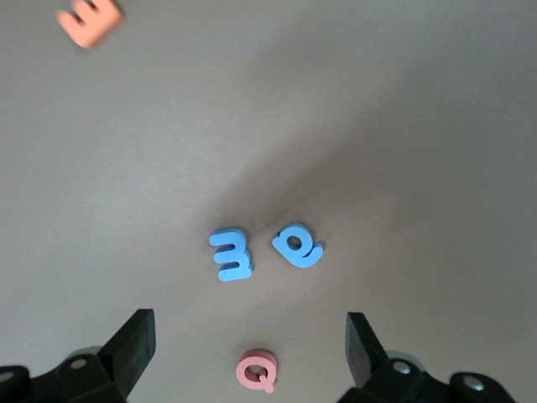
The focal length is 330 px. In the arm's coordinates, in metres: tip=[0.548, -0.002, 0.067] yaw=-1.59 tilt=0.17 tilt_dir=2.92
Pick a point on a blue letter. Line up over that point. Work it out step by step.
Blue letter: pixel (233, 255)
Where the gripper would land: (260, 264)
Gap right in the image: about -0.018 m
Gap up in the image: about 0.010 m
Image right, in the arm's axes = (cos(yaw), sin(yaw)) = (cos(-1.59), sin(-1.59)) = (-0.019, -1.000)
Image up, in the arm's axes = (-sin(yaw), cos(yaw)) = (1.000, -0.019)
Move = gap right * image right + gap up * image up = -0.018 * (-0.019, -1.000) + 0.010 * (1.000, -0.019) = (0.010, 0.018) m
Target = tip + move = (0.548, -0.002) + (0.010, 0.018) = (0.558, 0.016) m
Distance to move = sqrt(0.010^2 + 0.018^2) = 0.021 m
Lined up already (within 0.02 m)? 0.021 >= 0.02, so no
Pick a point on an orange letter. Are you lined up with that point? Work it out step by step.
Orange letter: pixel (97, 18)
Where the gripper would land: (260, 264)
Gap right in the image: about -0.090 m
Gap up in the image: about 0.161 m
Image right, in the arm's axes = (cos(yaw), sin(yaw)) = (cos(-1.59), sin(-1.59)) = (-0.019, -1.000)
Image up, in the arm's axes = (-sin(yaw), cos(yaw)) = (1.000, -0.019)
Move = gap right * image right + gap up * image up = -0.090 * (-0.019, -1.000) + 0.161 * (1.000, -0.019) = (0.163, 0.087) m
Target = tip + move = (0.548, -0.002) + (0.163, 0.087) = (0.711, 0.085) m
Distance to move = sqrt(0.163^2 + 0.087^2) = 0.185 m
Lined up (within 0.02 m)? 0.185 >= 0.02, so no
